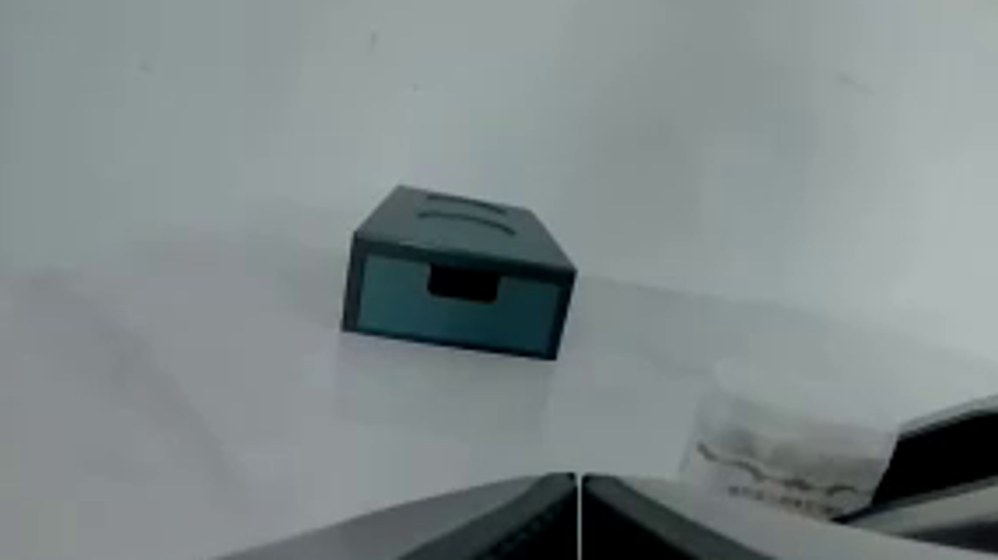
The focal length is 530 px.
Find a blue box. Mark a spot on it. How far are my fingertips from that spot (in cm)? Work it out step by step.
Where the fingertips would meet: pixel (614, 467), depth ≈ 11.0 cm
Blue box: pixel (460, 274), depth ≈ 34.5 cm
Forward = object depth - fingertip depth = 34.5 - 11.0 = 23.5 cm
Right of the fingertips ≈ -8.6 cm
Down from the fingertips ≈ -1.9 cm
Straight-line distance = √(forward² + right² + down²) = √(23.5² + (-8.6)² + (-1.9)²) = 25.1 cm
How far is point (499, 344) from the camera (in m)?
0.36
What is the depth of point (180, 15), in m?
0.47
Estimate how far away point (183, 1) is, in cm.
46.6
